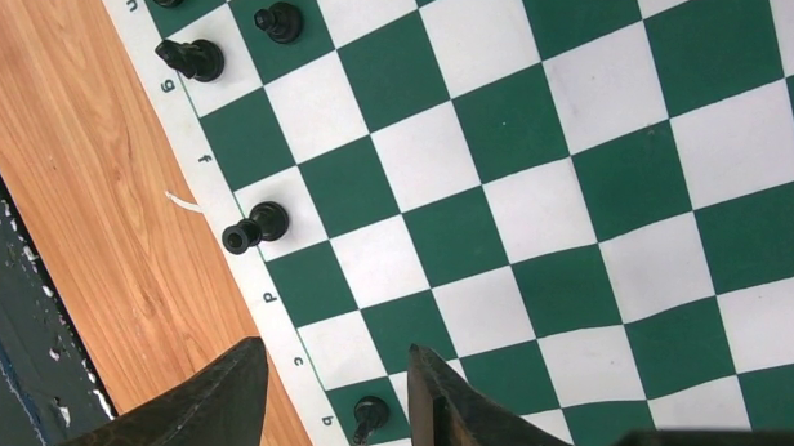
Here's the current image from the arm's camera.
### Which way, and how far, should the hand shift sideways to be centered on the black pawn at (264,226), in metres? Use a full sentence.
Taken left-right from the claw, the black pawn at (264,226) is located 0.037 metres to the left.

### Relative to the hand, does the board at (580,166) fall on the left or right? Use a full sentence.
To line up with the board at (580,166), the gripper must shift right.

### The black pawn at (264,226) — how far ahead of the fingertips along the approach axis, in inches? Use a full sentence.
Along the gripper's pointing direction, the black pawn at (264,226) lies ahead of the fingertips by 4.0 inches.

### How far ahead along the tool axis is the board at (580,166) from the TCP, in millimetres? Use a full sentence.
The axial distance from the jaws to the board at (580,166) is 95 millimetres.

